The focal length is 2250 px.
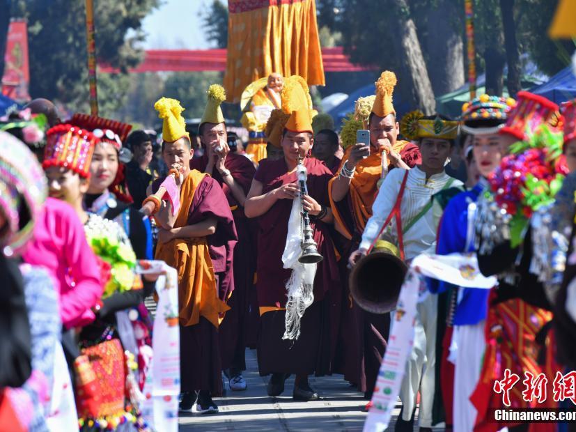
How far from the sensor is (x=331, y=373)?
17914 millimetres

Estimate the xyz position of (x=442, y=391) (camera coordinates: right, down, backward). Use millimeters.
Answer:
(825, 939, -12000)

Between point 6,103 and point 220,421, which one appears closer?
point 220,421

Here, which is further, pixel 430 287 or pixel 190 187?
pixel 190 187

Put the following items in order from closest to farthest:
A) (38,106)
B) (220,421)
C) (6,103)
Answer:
(38,106)
(220,421)
(6,103)

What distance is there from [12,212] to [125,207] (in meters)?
3.97

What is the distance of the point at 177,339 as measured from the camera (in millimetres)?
11333

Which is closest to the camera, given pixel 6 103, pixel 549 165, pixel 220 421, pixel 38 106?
pixel 549 165

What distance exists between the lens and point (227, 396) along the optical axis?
1807cm

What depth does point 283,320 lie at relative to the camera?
57.5 ft

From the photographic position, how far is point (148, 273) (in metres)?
11.4

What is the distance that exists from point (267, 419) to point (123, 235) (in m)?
4.99

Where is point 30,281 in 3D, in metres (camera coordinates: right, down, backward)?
(-0.91, 0.23, -7.92)

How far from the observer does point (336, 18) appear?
220 ft

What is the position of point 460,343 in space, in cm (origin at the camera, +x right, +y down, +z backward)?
(86, 63, -1121)

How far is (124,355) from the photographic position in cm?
1078

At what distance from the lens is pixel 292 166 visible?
688 inches

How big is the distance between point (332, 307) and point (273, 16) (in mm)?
11633

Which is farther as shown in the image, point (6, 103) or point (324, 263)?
point (6, 103)

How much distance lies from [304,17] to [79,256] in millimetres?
19979

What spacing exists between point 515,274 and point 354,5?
53.4 metres

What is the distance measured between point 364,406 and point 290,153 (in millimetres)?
2118

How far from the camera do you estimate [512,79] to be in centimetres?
4094
